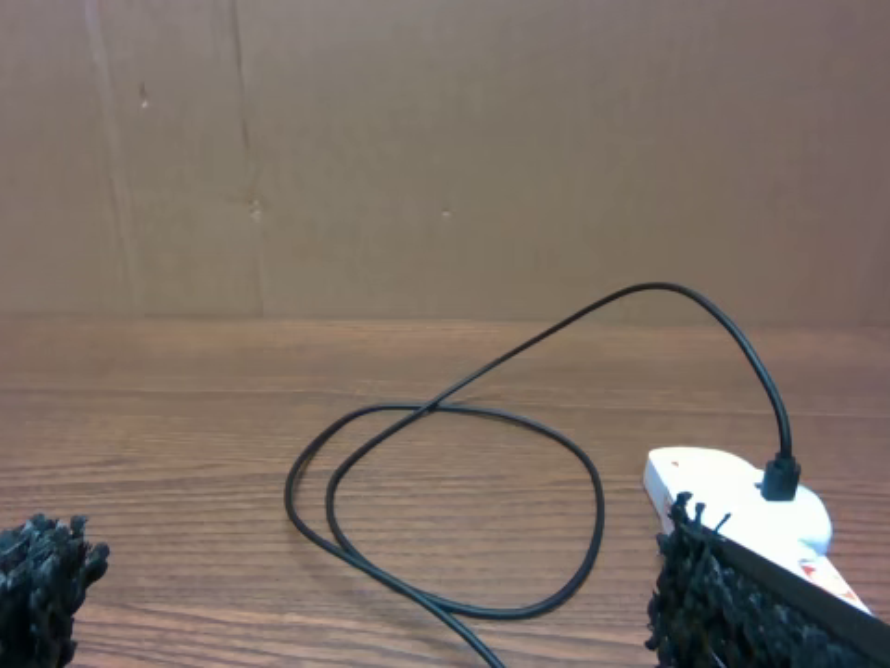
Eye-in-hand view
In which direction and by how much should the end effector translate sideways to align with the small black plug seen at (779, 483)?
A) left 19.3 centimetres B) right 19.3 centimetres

B

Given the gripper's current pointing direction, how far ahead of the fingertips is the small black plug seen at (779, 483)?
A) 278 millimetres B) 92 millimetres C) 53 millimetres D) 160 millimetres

D

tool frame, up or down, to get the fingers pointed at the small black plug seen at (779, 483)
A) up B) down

B

